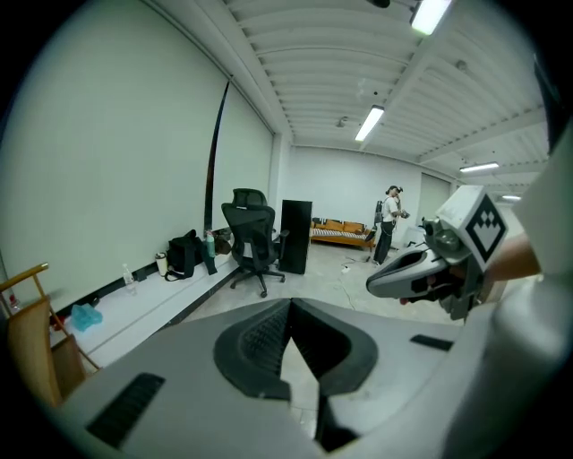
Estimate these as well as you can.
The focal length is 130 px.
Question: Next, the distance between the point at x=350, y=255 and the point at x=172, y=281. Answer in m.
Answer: 3.20 m

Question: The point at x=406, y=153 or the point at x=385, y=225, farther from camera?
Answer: the point at x=406, y=153

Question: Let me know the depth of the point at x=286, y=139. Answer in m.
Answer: 3.04 m

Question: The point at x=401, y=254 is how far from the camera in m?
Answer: 0.17 m

